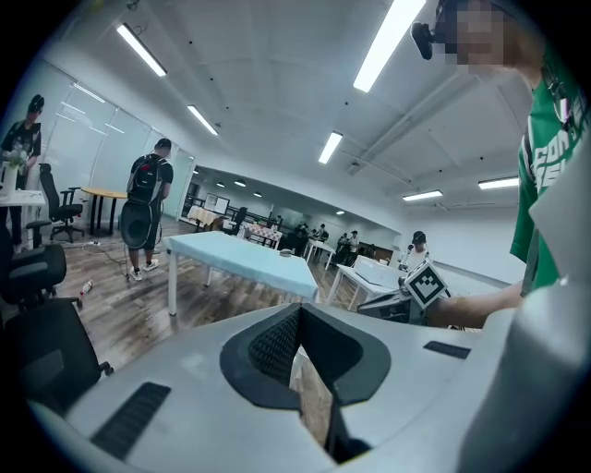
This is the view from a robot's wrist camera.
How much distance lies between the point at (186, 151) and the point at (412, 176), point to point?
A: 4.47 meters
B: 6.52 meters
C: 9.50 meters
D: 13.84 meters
B
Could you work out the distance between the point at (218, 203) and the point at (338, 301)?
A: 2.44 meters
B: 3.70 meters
B
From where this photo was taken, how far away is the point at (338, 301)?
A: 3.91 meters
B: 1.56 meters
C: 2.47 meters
C
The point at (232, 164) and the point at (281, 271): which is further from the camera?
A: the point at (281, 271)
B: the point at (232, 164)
B
